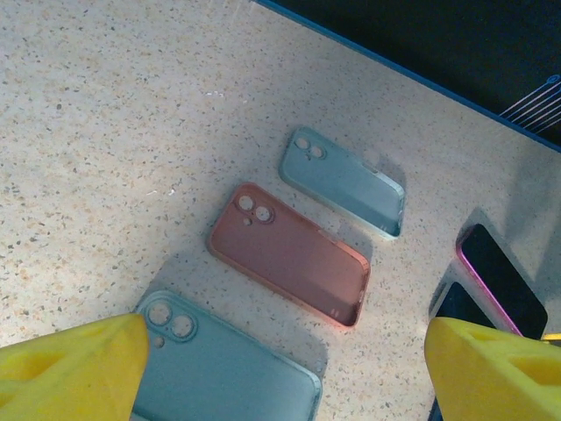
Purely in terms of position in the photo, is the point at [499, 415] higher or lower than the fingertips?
The point at [499, 415] is lower in the photo.

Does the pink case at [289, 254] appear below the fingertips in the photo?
Nope.

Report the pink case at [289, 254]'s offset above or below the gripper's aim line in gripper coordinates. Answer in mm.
The up/down offset of the pink case at [289, 254] from the tool axis, in the gripper's frame, is 100 millimetres down.

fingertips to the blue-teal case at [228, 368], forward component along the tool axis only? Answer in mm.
I'd say 95 millimetres.

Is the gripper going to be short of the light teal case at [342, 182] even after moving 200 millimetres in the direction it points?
yep

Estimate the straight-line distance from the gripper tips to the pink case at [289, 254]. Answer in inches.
The fingertips are 8.3 inches from the pink case at [289, 254].

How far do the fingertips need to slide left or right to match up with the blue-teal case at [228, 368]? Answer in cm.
Estimate: 4.0 centimetres left.

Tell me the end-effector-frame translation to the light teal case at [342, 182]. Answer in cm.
The fingertips will meet the light teal case at [342, 182] after a gripper-frame move of 6.0 centimetres right, 6.7 centimetres down and 27.2 centimetres forward.

